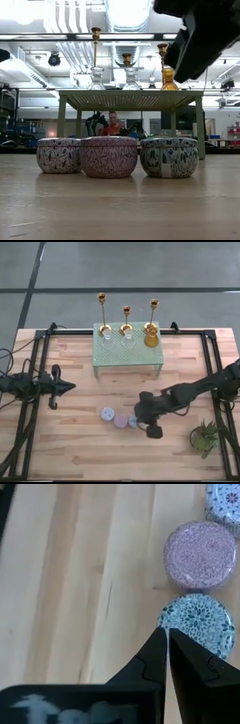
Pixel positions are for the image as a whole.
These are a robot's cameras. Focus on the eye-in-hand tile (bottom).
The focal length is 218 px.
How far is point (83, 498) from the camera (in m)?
0.261
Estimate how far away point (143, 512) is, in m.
0.243
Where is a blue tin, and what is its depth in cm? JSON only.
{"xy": [197, 620], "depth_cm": 16.9}
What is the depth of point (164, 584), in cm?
22.1
